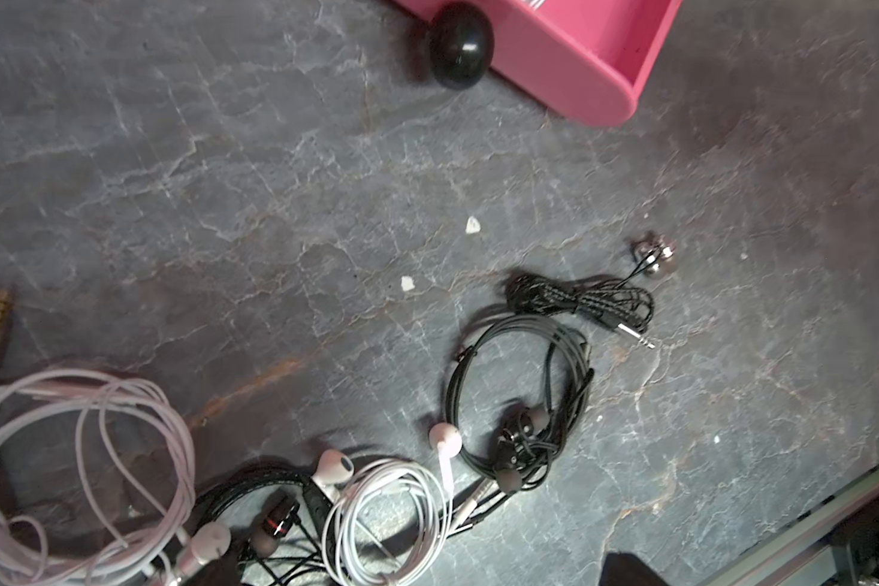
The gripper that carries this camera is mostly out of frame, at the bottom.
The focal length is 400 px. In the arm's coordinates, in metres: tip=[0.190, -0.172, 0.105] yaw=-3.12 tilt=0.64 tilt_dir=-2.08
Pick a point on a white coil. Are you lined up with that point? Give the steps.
White coil: at (386, 525)
Where the gripper would land if lowered straight down: (358, 492)
Error right in the picture ≈ 0.019 m
Error up in the picture ≈ -0.022 m
Picture right, in the arm's axes = (cos(yaw), sin(yaw)) = (cos(-3.12), sin(-3.12)) = (-1.000, -0.022)
Picture up, in the arm's axes = (-sin(yaw), cos(yaw)) = (0.022, -1.000)
Move = error right × picture right + error up × picture up = 0.019 × (-1.000, -0.022) + (-0.022) × (0.022, -1.000) = (-0.019, 0.022) m
New position = tip + move = (0.190, -0.172) + (-0.019, 0.022) = (0.171, -0.150) m
Distance to move = √((-0.019)² + 0.022²) = 0.029 m
Lined up (within 0.02 m)? 0.029 ≥ 0.02, so no
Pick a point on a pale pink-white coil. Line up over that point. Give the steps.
Pale pink-white coil: at (62, 482)
Where the gripper would land if lowered straight down: (358, 492)
Error right in the picture ≈ -0.107 m
Error up in the picture ≈ 0.007 m
Picture right, in the arm's axes = (cos(yaw), sin(yaw)) = (cos(-3.12), sin(-3.12)) = (-1.000, -0.022)
Picture up, in the arm's axes = (-sin(yaw), cos(yaw)) = (0.022, -1.000)
Move = error right × picture right + error up × picture up = -0.107 × (-1.000, -0.022) + 0.007 × (0.022, -1.000) = (0.107, -0.005) m
New position = tip + move = (0.190, -0.172) + (0.107, -0.005) = (0.297, -0.177) m
Distance to move = √(0.107² + (-0.005)²) = 0.107 m
Lined up before moving (within 0.02 m)? 0.107 ≥ 0.02, so no
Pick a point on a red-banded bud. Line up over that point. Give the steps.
Red-banded bud: at (280, 519)
Where the gripper would land if lowered straight down: (358, 492)
Error right in the picture ≈ -0.029 m
Error up in the picture ≈ -0.011 m
Picture right, in the arm's axes = (cos(yaw), sin(yaw)) = (cos(-3.12), sin(-3.12)) = (-1.000, -0.022)
Picture up, in the arm's axes = (-sin(yaw), cos(yaw)) = (0.022, -1.000)
Move = error right × picture right + error up × picture up = -0.029 × (-1.000, -0.022) + (-0.011) × (0.022, -1.000) = (0.029, 0.012) m
New position = tip + move = (0.190, -0.172) + (0.029, 0.012) = (0.219, -0.160) m
Distance to move = √(0.029² + 0.012²) = 0.031 m
Lined up before moving (within 0.02 m)? 0.031 ≥ 0.02, so no
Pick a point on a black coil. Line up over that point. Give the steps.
Black coil: at (519, 395)
Where the gripper would land if lowered straight down: (358, 492)
Error right in the picture ≈ 0.093 m
Error up in the picture ≈ 0.033 m
Picture right, in the arm's axes = (cos(yaw), sin(yaw)) = (cos(-3.12), sin(-3.12)) = (-1.000, -0.022)
Picture up, in the arm's axes = (-sin(yaw), cos(yaw)) = (0.022, -1.000)
Move = error right × picture right + error up × picture up = 0.093 × (-1.000, -0.022) + 0.033 × (0.022, -1.000) = (-0.092, -0.035) m
New position = tip + move = (0.190, -0.172) + (-0.092, -0.035) = (0.098, -0.207) m
Distance to move = √((-0.092)² + (-0.035)²) = 0.098 m
Lined up before moving (within 0.02 m)? 0.098 ≥ 0.02, so no
